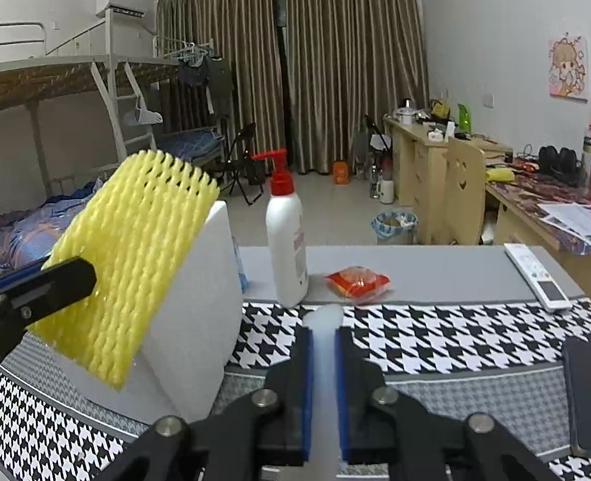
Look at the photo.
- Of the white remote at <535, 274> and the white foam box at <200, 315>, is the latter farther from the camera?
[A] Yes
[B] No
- [B]
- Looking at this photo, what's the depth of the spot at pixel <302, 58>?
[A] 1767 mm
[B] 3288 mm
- [B]
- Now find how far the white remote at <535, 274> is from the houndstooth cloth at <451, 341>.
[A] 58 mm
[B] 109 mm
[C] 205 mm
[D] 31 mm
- [C]
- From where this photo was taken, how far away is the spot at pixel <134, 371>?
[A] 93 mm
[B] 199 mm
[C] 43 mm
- [B]
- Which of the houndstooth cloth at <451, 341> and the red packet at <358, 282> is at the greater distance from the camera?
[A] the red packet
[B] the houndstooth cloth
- [A]
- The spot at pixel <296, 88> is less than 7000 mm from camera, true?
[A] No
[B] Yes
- [B]
